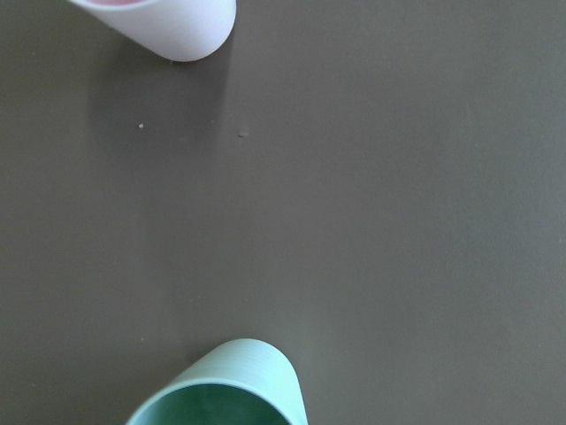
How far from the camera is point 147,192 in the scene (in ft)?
0.76

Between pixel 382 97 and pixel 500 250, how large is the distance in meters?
0.10

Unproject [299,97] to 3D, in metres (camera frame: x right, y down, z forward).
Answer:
(0.008, -0.063, 0.226)

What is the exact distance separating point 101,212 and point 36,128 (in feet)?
0.20

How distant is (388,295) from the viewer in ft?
0.73

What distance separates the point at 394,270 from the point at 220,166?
0.367 ft

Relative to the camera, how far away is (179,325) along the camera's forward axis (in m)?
0.23

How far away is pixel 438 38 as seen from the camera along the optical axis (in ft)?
0.72

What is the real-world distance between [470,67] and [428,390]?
0.17 meters

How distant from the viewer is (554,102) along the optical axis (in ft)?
0.71

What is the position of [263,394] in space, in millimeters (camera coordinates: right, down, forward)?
(-8, 69, 155)

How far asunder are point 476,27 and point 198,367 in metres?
0.22

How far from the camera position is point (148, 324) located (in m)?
0.23

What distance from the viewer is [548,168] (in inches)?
8.53

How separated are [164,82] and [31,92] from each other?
8.0 cm

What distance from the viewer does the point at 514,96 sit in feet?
0.71

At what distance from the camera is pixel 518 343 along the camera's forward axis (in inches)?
8.58

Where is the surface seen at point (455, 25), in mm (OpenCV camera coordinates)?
(92, -100, 220)
